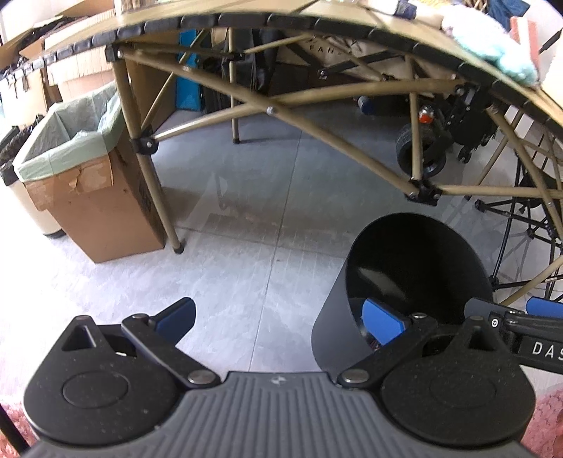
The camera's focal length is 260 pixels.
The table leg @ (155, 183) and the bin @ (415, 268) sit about 45.5 centimetres from each other.
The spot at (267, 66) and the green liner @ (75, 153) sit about 55.5 centimetres from each other.
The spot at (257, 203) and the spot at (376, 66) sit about 50.9 centimetres from each other.
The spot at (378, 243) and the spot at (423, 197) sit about 9.5 centimetres from each other.
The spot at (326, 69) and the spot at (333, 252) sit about 50.2 centimetres from each other.
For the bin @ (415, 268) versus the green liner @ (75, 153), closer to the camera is the green liner.
